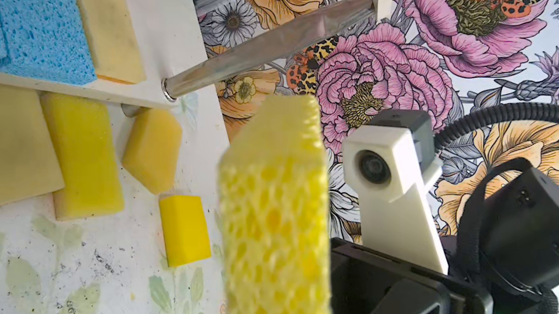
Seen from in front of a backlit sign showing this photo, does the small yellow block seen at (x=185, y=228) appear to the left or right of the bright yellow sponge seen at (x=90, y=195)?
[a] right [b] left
a
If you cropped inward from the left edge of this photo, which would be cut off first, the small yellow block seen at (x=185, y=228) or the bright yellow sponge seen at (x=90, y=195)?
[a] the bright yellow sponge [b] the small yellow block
a
